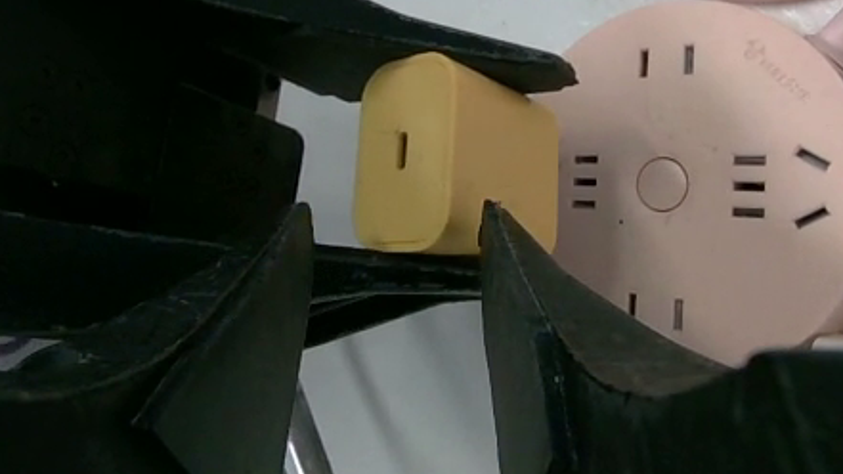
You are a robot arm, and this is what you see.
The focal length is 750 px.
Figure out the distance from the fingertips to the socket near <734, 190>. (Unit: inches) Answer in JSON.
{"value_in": 3.5}
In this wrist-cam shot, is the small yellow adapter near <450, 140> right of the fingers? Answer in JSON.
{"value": true}
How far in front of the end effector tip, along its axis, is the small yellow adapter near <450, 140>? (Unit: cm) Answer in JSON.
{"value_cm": 1.4}
